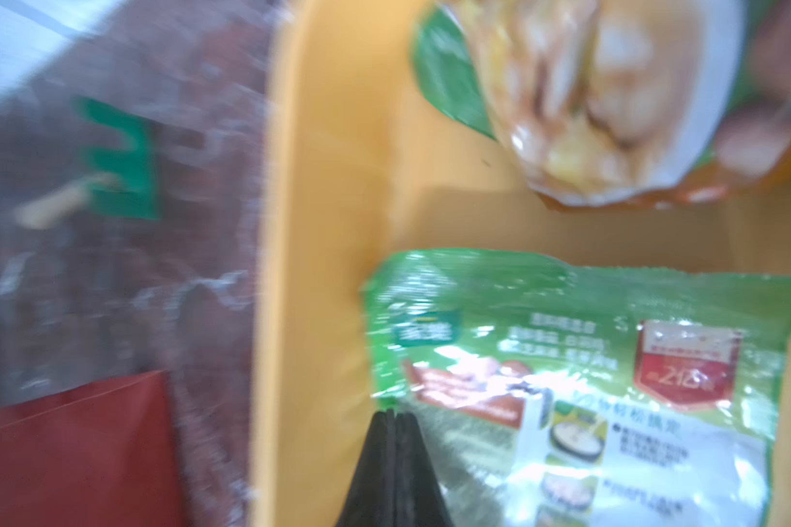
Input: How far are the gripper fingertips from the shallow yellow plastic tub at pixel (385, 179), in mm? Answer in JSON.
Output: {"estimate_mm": 91}
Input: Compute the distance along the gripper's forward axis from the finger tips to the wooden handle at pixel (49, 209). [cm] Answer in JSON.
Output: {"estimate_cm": 18}
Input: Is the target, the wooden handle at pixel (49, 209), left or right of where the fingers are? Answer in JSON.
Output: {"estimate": "left"}
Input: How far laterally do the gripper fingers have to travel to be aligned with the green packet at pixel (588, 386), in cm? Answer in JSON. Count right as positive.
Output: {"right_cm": 6}
